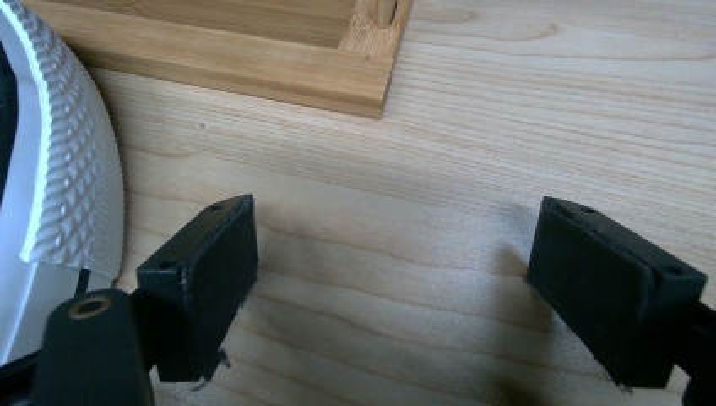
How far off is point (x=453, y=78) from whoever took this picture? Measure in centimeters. 14.1 centimeters
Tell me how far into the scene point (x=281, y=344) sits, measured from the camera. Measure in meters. 0.095 meters
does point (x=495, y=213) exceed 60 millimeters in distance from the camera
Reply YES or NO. YES
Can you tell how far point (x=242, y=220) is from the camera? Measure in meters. 0.082 meters
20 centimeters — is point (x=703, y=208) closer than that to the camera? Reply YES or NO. YES
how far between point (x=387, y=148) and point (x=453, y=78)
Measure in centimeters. 4.3 centimeters
